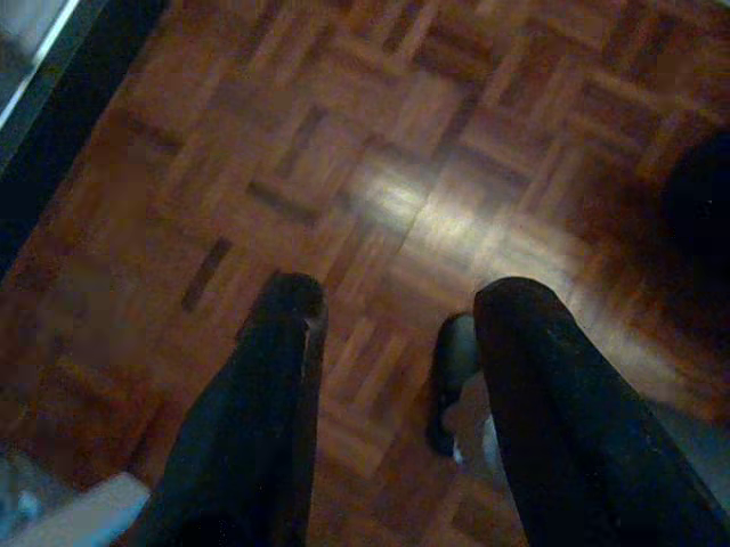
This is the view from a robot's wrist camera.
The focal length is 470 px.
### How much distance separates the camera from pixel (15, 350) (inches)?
26.6 in.

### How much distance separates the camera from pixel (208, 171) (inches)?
26.9 in.

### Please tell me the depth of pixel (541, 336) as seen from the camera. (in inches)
2.9 in.

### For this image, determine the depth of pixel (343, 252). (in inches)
26.2 in.

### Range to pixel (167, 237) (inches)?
26.7 in.

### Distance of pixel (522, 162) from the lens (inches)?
26.1 in.

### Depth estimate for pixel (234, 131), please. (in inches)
27.1 in.

